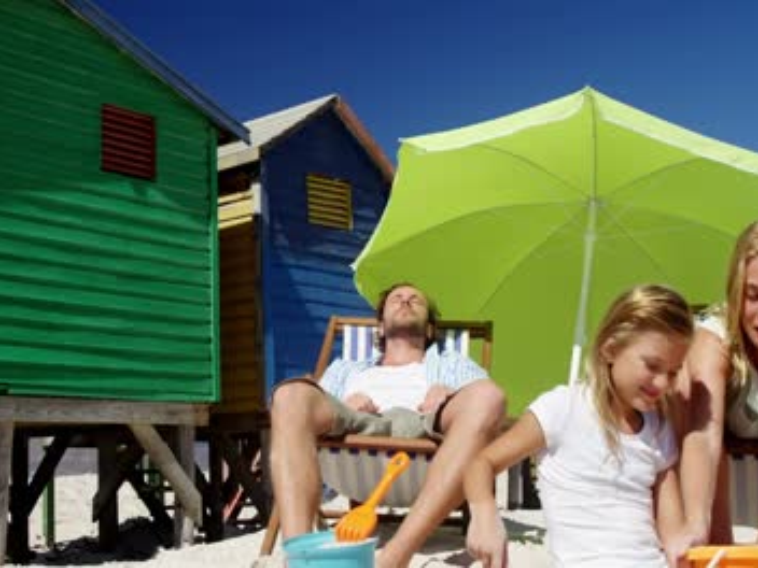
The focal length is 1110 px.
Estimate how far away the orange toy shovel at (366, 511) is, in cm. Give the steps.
Edge pixels: (409, 456), (337, 541)
Actual span ≈ 27.3 cm
Span in the image = √((409 - 337)² + (541 - 456)²) = 111 px
Depth = focal length × actual span / span in the image = 1110 × 27.3 / 111 = 273.0 cm
